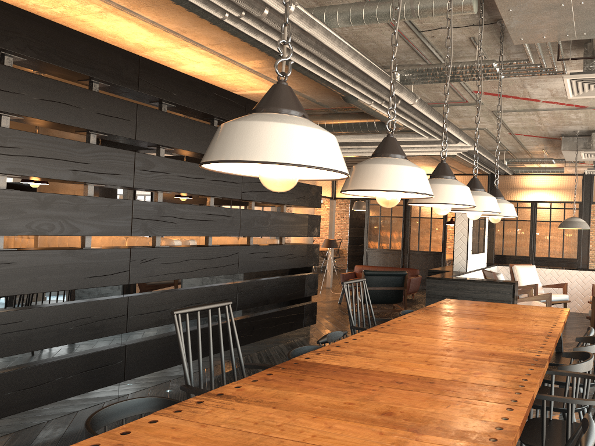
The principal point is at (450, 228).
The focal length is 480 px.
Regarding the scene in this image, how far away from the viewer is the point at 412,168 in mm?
1776

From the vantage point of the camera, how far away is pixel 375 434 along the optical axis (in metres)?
1.49

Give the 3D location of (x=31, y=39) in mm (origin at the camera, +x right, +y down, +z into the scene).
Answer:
(-2729, -1226, 3138)

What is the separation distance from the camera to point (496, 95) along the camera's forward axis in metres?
5.85

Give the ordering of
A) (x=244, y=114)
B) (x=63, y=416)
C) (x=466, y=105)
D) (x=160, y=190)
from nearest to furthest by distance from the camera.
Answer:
(x=63, y=416) → (x=160, y=190) → (x=244, y=114) → (x=466, y=105)

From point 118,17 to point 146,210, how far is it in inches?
63.9

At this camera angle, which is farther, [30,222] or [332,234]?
[332,234]

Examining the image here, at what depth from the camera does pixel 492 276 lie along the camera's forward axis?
22.0 feet

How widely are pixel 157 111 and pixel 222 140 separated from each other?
3.61 meters

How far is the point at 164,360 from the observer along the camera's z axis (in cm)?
420

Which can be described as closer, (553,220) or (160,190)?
(160,190)

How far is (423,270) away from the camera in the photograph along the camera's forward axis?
11989mm

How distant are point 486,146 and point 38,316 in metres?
7.23

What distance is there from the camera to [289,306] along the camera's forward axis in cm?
595

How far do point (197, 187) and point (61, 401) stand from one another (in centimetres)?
195

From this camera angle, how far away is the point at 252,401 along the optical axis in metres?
1.73

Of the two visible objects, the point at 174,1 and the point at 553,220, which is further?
the point at 553,220

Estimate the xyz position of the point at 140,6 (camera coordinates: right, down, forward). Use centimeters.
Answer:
(-244, -174, 379)

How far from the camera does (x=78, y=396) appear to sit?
3559 mm

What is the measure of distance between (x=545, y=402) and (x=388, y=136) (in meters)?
1.34

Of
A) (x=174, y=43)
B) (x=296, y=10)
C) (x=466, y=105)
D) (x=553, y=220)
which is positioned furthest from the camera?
(x=553, y=220)

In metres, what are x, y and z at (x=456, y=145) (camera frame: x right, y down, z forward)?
(0.08, -1.21, 7.10)

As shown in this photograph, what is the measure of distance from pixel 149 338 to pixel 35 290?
1.05 metres
